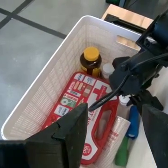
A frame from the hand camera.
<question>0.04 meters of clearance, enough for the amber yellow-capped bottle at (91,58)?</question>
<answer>no</answer>
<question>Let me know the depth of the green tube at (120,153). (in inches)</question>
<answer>17 inches.</answer>
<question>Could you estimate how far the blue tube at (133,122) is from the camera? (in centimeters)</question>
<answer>46 centimeters or so.</answer>
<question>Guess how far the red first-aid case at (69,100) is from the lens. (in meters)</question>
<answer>0.43 meters, roughly.</answer>
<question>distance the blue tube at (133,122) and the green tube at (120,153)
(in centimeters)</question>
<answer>Estimated: 10 centimeters.</answer>
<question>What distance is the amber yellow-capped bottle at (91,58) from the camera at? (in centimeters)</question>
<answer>Estimated at 45 centimeters.</answer>
